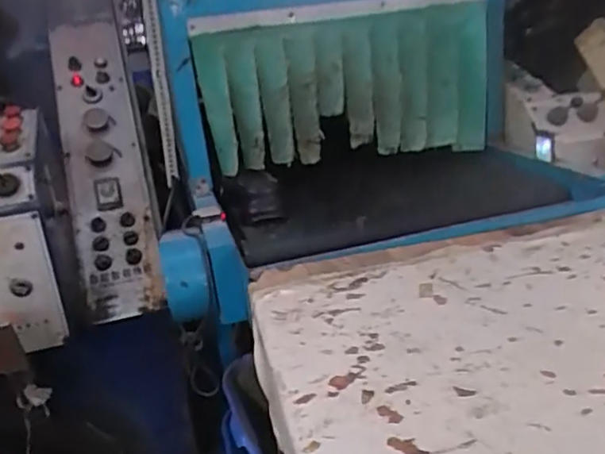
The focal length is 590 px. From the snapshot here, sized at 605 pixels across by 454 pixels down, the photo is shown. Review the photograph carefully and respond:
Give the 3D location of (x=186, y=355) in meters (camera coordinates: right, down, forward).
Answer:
(-0.262, 0.291, 1.327)

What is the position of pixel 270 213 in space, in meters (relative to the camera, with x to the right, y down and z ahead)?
(-0.058, -0.024, 1.061)

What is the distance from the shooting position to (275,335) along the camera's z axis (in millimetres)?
650

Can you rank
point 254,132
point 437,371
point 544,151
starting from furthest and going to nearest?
point 254,132 > point 544,151 > point 437,371

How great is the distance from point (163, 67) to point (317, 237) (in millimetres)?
558

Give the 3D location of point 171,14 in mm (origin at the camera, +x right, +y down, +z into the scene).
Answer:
(-265, -431, 1189)

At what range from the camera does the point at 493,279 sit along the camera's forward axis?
0.714m

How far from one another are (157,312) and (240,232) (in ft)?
1.159

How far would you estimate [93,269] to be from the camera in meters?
1.317

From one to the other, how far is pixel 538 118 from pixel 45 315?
41.66 inches

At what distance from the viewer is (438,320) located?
2.091ft

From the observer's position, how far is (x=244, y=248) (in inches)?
39.09

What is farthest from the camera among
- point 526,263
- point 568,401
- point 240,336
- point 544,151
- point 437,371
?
point 240,336

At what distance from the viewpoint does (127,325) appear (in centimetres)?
127.9

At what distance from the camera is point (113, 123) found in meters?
1.543

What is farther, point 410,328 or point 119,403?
point 119,403

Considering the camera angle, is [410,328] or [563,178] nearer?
[410,328]

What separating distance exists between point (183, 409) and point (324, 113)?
0.739m

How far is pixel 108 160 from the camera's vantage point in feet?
4.941

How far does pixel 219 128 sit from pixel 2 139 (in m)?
0.426

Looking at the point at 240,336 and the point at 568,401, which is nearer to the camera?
the point at 568,401

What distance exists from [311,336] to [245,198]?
516 millimetres

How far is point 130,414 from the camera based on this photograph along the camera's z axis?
1.332m
